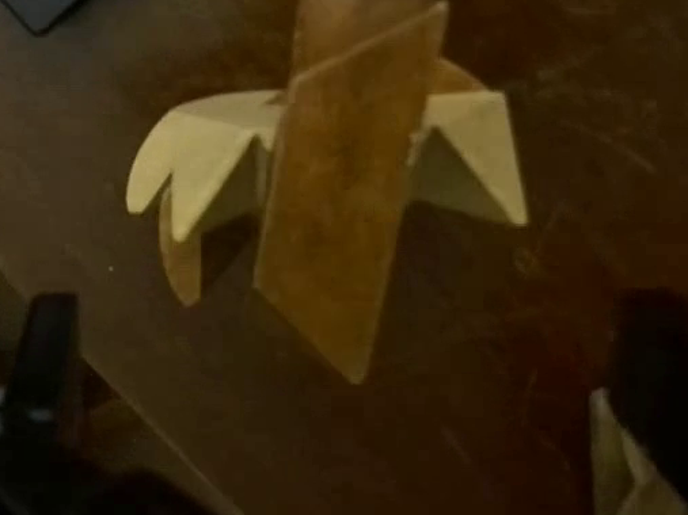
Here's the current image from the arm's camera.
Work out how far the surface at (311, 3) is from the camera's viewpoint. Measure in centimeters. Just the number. 15.8
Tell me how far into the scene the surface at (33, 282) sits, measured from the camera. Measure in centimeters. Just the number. 25.1
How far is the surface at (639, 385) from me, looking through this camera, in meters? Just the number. 0.163
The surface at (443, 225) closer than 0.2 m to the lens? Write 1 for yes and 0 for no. 0
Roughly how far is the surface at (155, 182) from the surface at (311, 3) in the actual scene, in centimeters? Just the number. 6.8
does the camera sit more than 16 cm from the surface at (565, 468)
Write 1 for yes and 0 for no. 1
